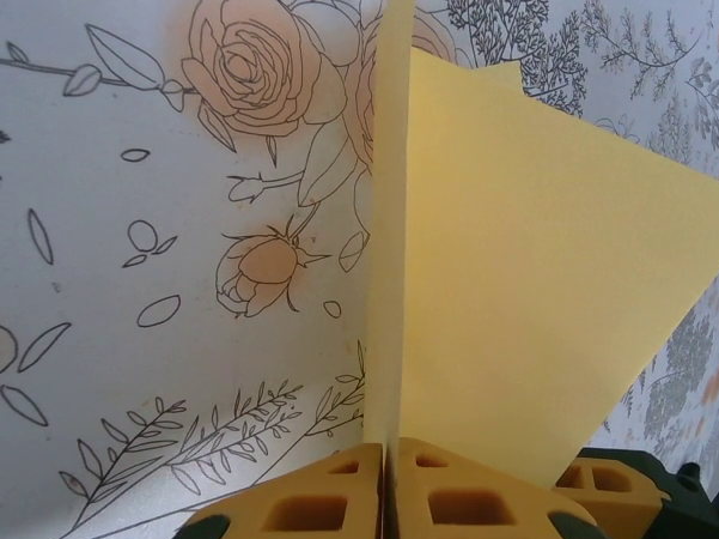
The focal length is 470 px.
Relative to my fingers, the yellow paper at (565, 244) is on my right.
In camera coordinates, the yellow paper at (565, 244) has a depth of 112 mm.
Looking through the wrist camera, the vertical separation between the gripper's forward line and the yellow paper at (565, 244) is 33 mm up.
